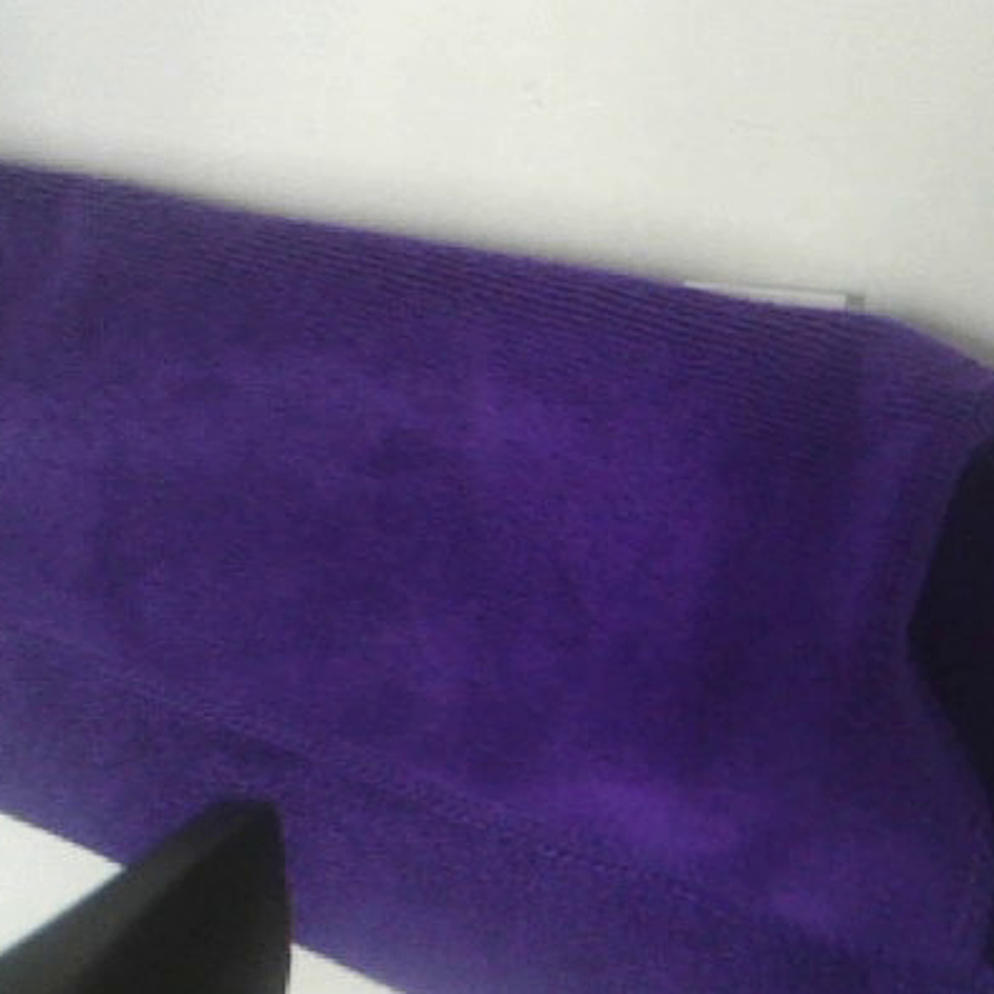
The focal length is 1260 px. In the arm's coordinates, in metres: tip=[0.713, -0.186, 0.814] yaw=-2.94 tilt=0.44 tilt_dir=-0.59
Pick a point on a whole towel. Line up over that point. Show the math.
Whole towel: at (692, 662)
Spot straight below the gripper: (810, 759)
Gap right in the image ≈ -0.019 m
Gap up in the image ≈ 0.012 m
Image right, in the arm's axes = (cos(yaw), sin(yaw)) = (cos(-2.94), sin(-2.94)) = (-0.980, -0.200)
Image up, in the arm's axes = (-sin(yaw), cos(yaw)) = (0.200, -0.980)
Move = gap right * image right + gap up * image up = -0.019 * (-0.980, -0.200) + 0.012 * (0.200, -0.980) = (0.021, -0.008) m
Goal = tip + move = (0.713, -0.186) + (0.021, -0.008) = (0.734, -0.194) m
Distance to move = sqrt(0.021^2 + (-0.008)^2) = 0.022 m
Lined up before moving (within 0.02 m)? 0.022 >= 0.02, so no
